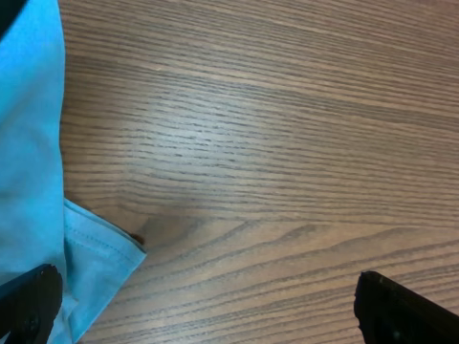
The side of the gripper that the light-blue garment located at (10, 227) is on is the left.
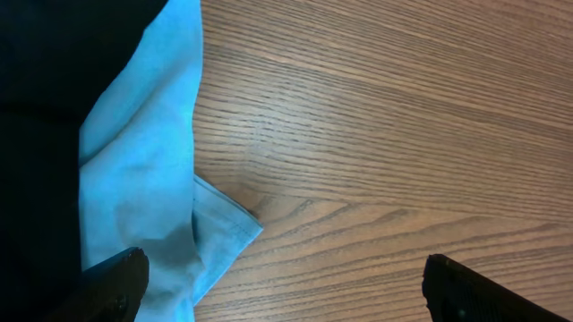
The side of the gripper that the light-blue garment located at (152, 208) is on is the left.
